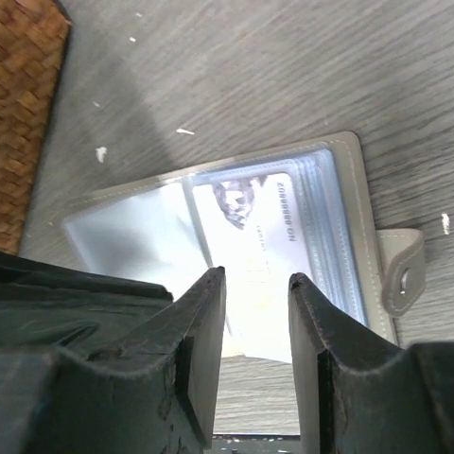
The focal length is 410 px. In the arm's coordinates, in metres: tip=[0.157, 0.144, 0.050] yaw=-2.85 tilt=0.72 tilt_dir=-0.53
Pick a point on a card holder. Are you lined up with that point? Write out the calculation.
Card holder: at (261, 213)
Spot straight below the gripper: (296, 249)
Error right in the image ≈ -0.017 m
Error up in the image ≈ 0.014 m
Image right, in the arm's axes = (cos(yaw), sin(yaw)) = (cos(-2.85), sin(-2.85)) = (-0.958, -0.287)
Image up, in the arm's axes = (-sin(yaw), cos(yaw)) = (0.287, -0.958)
Move = error right × image right + error up × image up = -0.017 × (-0.958, -0.287) + 0.014 × (0.287, -0.958) = (0.020, -0.009) m
Target = tip + move = (0.157, 0.144) + (0.020, -0.009) = (0.177, 0.135) m
Distance to move = √(0.020² + (-0.009)²) = 0.022 m
Lined up (within 0.02 m)? 0.022 ≥ 0.02, so no
